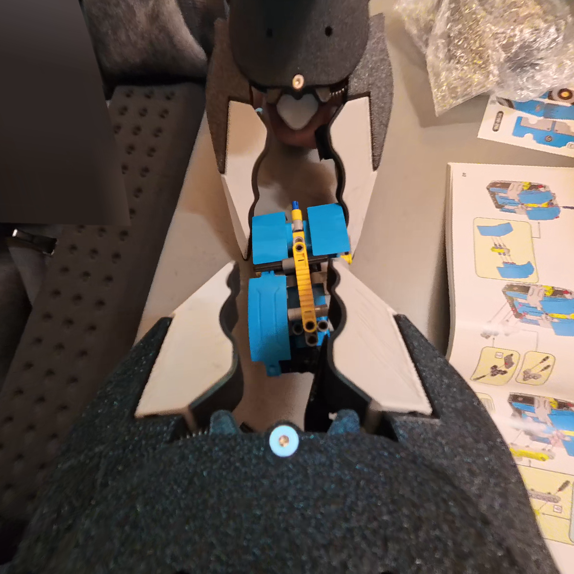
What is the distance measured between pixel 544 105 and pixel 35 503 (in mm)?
528

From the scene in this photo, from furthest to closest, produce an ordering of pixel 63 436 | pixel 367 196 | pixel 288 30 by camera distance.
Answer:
1. pixel 63 436
2. pixel 367 196
3. pixel 288 30

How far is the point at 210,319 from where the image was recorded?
0.296 ft

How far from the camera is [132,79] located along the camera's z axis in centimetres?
24.8

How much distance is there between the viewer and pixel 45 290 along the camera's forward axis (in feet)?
0.711

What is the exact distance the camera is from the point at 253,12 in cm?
12.1

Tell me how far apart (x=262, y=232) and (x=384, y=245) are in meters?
0.108

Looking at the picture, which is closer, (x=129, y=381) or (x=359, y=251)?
(x=129, y=381)

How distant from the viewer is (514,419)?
162mm

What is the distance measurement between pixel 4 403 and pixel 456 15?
19.18 inches

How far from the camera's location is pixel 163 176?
8.96 inches

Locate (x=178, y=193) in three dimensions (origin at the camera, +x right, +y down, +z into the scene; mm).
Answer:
(-108, -93, 239)

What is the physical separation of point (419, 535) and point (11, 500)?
0.301 meters

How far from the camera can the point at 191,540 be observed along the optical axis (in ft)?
0.129

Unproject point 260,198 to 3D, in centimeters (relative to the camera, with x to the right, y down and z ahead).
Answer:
(-2.5, -8.5, 23.1)

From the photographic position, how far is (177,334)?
0.083m

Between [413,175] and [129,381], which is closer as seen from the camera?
[129,381]

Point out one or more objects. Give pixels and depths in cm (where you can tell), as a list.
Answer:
- crumpled clear plastic bag (497, 40)
- sticker sheet (534, 124): 21.0 cm
